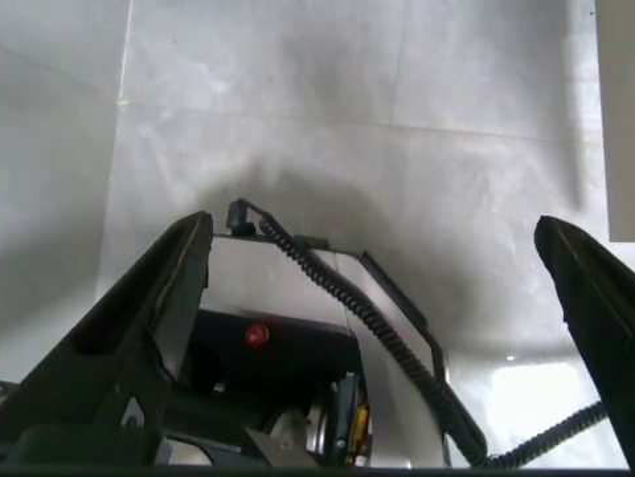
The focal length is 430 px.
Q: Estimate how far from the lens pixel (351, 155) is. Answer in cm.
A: 78 cm.
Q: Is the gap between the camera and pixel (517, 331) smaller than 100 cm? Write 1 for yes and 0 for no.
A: 1
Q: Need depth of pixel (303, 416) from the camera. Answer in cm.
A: 54 cm.
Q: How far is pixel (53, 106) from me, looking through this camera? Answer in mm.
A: 775 mm.
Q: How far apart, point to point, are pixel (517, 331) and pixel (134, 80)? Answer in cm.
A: 88 cm.
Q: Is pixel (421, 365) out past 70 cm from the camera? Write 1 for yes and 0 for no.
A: 0
